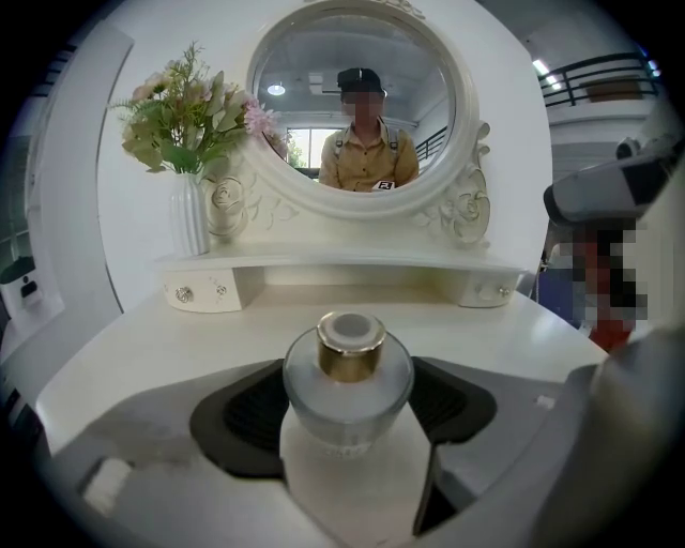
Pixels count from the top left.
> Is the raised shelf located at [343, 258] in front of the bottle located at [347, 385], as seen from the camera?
No
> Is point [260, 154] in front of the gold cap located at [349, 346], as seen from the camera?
No
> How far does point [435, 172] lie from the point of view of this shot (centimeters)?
26.4
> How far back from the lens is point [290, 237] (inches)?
11.9
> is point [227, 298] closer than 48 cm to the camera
Yes
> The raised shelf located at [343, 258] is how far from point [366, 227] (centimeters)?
12.7
